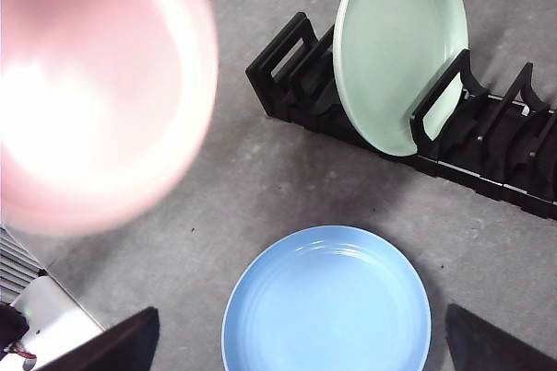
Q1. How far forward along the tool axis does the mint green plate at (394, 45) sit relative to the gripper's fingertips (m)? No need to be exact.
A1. Approx. 0.36 meters.

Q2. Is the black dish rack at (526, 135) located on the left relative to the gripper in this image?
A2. Nope

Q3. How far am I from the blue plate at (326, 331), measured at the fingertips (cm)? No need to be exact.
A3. Roughly 28 centimeters.

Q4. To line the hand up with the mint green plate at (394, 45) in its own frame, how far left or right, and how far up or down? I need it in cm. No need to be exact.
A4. Move the gripper 9 centimeters right and 8 centimeters up.

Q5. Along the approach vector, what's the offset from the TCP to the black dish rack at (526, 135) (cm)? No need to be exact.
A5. 32 centimeters from the fingertips.

